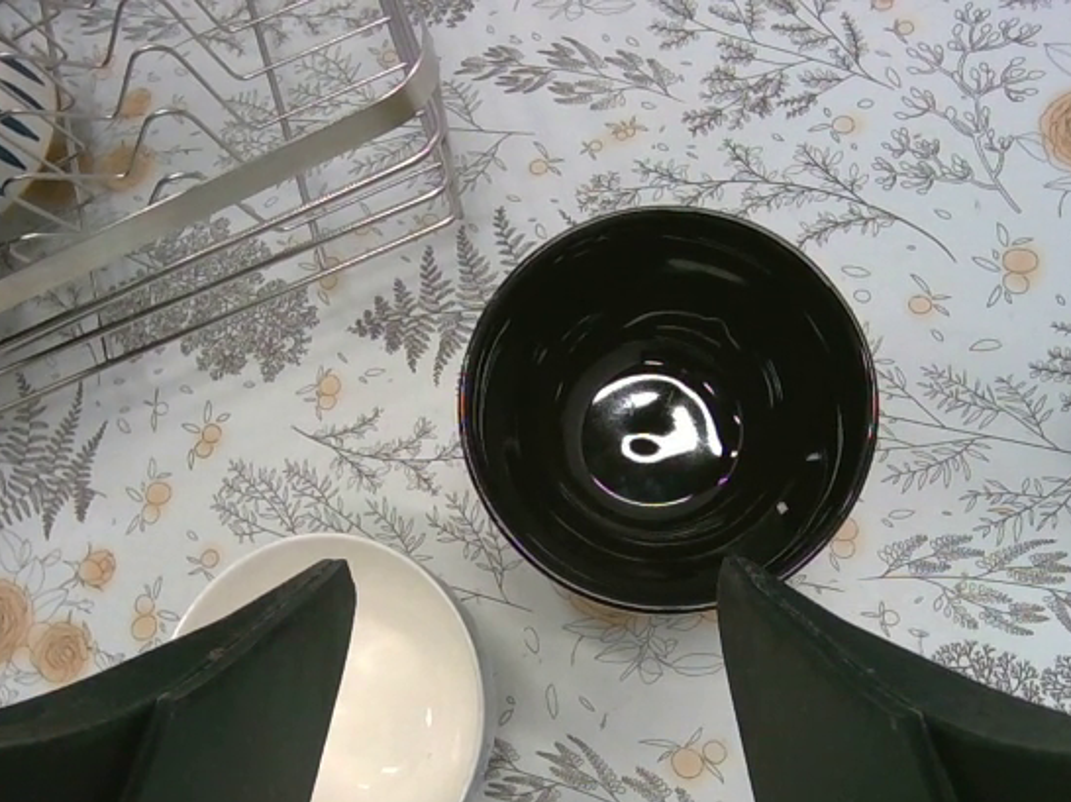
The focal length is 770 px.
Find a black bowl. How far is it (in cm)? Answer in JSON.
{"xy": [667, 377], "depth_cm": 25.0}
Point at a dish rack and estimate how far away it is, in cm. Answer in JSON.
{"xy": [314, 89], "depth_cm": 39.1}
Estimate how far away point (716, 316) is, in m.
0.234
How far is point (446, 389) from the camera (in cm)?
33.8
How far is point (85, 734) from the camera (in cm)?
6.7
